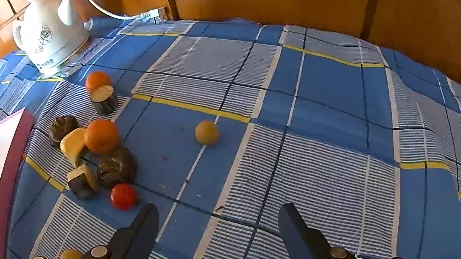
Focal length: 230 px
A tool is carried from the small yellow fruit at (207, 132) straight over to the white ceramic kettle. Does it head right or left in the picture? Left
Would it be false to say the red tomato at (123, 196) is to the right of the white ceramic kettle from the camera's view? No
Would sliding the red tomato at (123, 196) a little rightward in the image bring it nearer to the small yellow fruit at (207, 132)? Yes
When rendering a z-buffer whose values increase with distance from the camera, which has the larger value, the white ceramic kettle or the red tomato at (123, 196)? The white ceramic kettle
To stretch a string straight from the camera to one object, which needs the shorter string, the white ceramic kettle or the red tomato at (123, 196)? The red tomato
